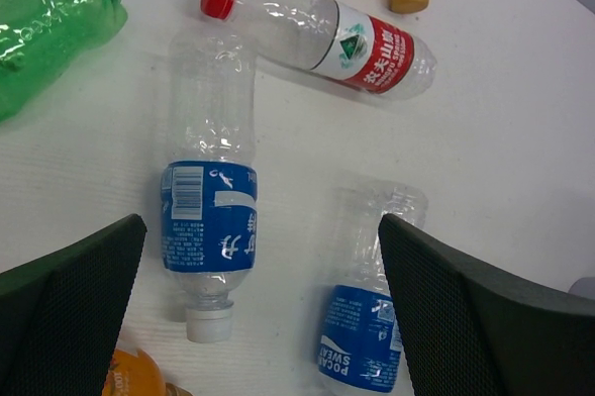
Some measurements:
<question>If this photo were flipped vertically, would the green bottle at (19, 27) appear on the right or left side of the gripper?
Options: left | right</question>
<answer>left</answer>
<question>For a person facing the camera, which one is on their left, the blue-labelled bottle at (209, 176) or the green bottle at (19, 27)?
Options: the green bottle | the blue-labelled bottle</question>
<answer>the blue-labelled bottle</answer>
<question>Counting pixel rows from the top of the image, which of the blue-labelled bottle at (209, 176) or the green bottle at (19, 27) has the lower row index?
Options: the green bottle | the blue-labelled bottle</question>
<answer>the green bottle</answer>
